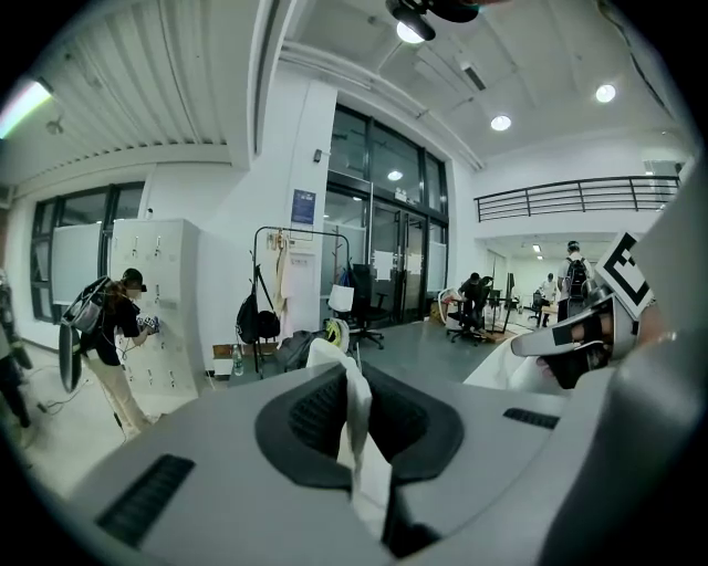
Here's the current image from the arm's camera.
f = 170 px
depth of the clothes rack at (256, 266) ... 154 centimeters
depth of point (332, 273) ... 275 centimeters
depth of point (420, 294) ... 377 centimeters
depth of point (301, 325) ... 221 centimeters
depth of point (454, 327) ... 299 centimeters
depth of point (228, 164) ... 157 centimeters
